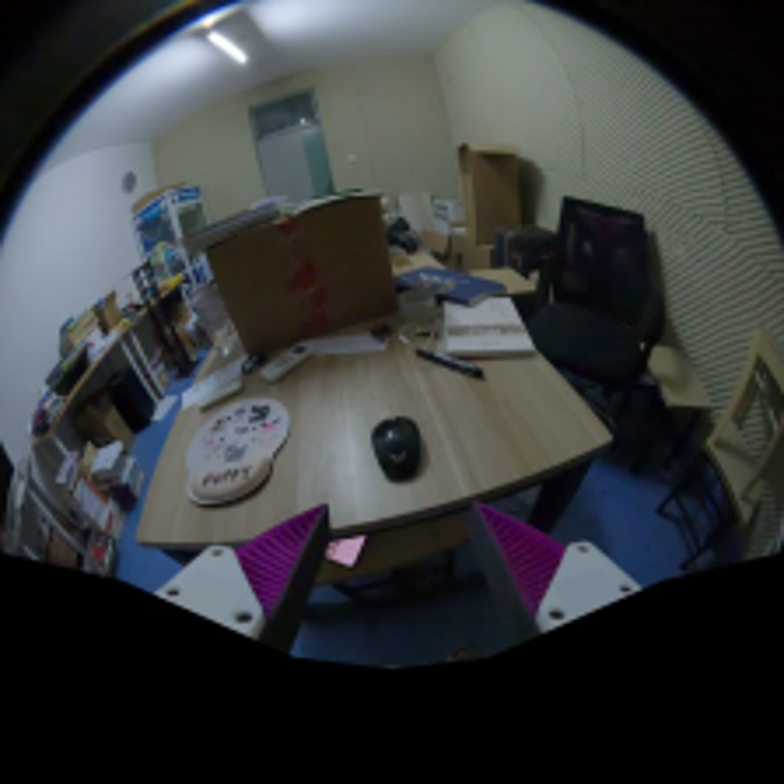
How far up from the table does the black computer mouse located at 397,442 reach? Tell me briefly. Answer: Its top is 3.9 cm up.
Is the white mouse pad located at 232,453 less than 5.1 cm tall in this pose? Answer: Yes
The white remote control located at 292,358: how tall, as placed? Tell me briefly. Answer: Its top is 1.6 cm up.
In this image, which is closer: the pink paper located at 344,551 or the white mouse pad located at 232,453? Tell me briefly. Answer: The white mouse pad is closer.
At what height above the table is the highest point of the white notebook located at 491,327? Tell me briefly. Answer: It reaches 1.6 cm.
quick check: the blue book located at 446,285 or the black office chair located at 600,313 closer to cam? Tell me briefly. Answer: The closer one is the blue book.
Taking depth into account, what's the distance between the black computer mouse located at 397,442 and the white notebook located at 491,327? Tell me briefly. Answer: Roughly 36.3 cm in a straight line.
